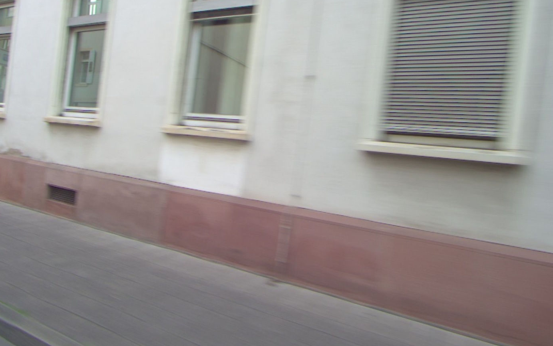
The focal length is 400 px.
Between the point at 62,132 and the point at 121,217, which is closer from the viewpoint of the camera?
the point at 121,217

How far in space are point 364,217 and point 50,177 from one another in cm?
568

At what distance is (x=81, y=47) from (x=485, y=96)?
7095mm

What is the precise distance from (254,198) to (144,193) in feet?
6.18

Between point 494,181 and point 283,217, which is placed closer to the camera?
point 494,181

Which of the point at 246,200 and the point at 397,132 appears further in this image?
the point at 246,200

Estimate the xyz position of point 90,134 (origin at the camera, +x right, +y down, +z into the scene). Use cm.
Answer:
(-321, -63, 662)

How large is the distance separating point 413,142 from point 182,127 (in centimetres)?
311

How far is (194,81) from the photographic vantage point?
591 centimetres

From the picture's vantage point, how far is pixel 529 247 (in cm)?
380

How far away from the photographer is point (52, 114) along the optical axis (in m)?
7.16

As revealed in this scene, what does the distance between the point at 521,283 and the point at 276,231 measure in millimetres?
2498

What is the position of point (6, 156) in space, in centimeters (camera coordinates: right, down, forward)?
(-554, -33, 775)

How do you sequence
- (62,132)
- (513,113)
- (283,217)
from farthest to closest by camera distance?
(62,132) > (283,217) > (513,113)

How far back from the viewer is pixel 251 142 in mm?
5200

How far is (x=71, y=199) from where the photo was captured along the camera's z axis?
6769 millimetres

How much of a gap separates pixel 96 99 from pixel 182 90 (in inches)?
111

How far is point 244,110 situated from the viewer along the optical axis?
542 cm

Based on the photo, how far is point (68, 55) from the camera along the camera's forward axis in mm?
7228

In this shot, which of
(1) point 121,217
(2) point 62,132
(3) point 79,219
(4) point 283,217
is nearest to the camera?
(4) point 283,217

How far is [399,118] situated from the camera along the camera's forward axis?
442cm

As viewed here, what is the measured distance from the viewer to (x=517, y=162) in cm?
381

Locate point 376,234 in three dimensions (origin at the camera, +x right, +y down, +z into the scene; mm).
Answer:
(1064, 639, 4335)
